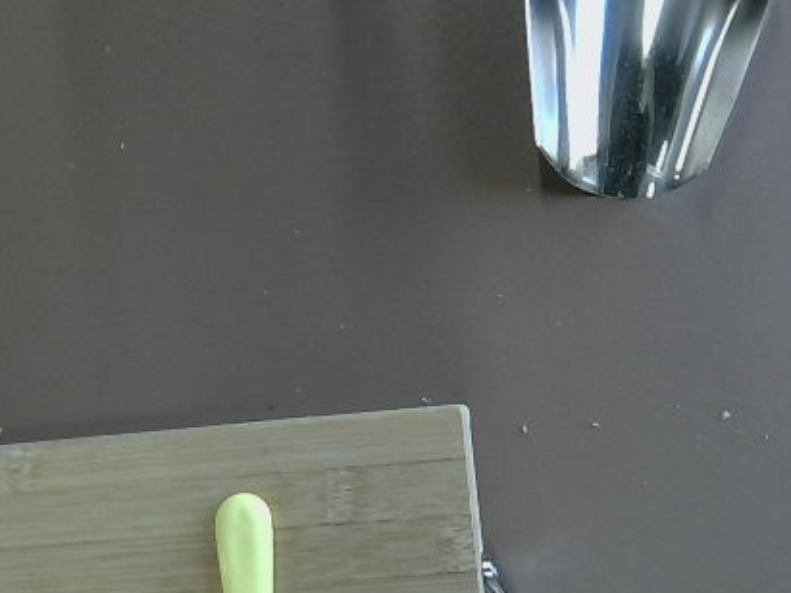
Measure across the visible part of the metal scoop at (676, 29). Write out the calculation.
Physical span ~ 8.5 cm
Edges: (528, 29), (759, 29)
Apparent span = 759 - 528 = 231 px
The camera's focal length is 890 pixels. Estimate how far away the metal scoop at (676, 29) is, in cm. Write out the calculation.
Depth = focal length * physical span / apparent span = 890 * 8.5 / 231 = 32.7 cm
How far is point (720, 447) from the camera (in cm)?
35.6
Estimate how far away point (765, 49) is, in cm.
35.7
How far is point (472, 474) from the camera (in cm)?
35.5
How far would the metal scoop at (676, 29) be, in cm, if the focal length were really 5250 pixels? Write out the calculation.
Depth = focal length * physical span / apparent span = 5250 * 8.5 / 231 = 193.2 cm
